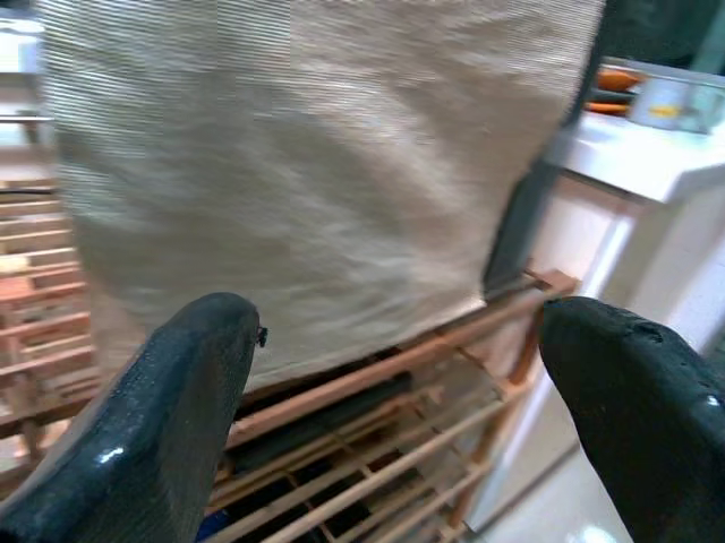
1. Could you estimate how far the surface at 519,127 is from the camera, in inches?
13.2 in.
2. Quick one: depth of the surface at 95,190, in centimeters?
About 20.0 cm from the camera.
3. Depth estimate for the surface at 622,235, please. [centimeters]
Roughly 53.2 cm.
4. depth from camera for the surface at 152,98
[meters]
I'd estimate 0.191 m.
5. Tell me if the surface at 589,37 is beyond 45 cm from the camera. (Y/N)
N
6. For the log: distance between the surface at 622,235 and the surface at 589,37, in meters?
About 0.280 m apart.
